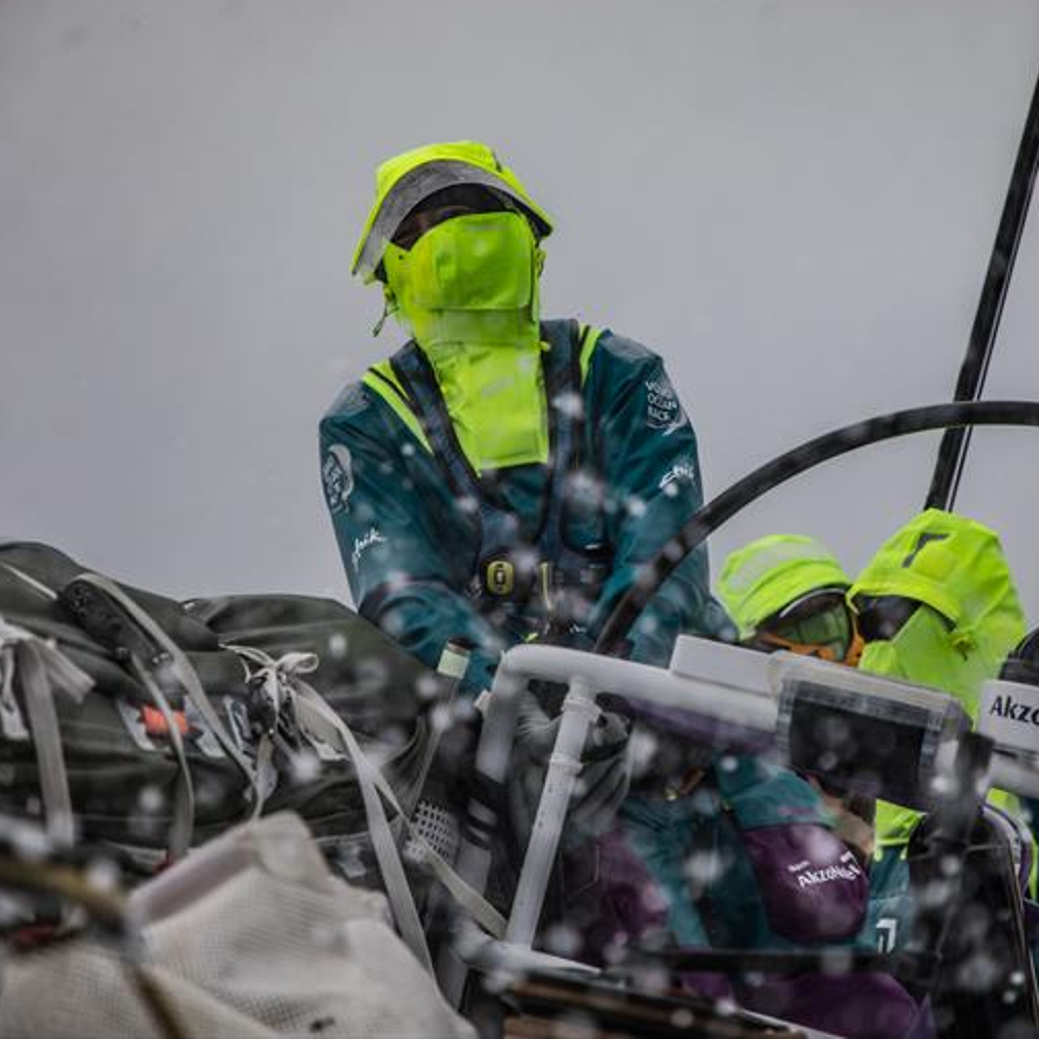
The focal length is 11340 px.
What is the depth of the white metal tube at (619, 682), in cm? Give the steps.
Edge pixels: (495, 676), (777, 708)
Actual size ≈ 36.0 cm
Size in the image = √((777 − 495)² + (708 − 676)²) = 284 px
Distance = focal length × actual size / size in the image = 11340 × 36.0 / 284 = 1437.5 cm
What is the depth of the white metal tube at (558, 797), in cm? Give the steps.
Edge pixels: (587, 683), (516, 947)
Actual size ≈ 34.7 cm
Size in the image = √((587 − 516)² + (947 − 683)²) = 273 px
Distance = focal length × actual size / size in the image = 11340 × 34.7 / 273 = 1441.4 cm
